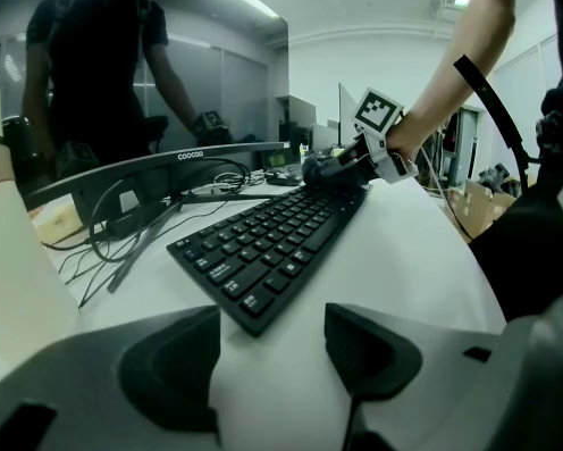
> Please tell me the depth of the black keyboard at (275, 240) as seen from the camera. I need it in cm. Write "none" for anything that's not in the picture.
Approximately 16.9 centimeters
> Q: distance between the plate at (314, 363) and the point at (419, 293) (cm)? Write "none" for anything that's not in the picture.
none
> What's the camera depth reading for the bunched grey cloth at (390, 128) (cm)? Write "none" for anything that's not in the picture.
none
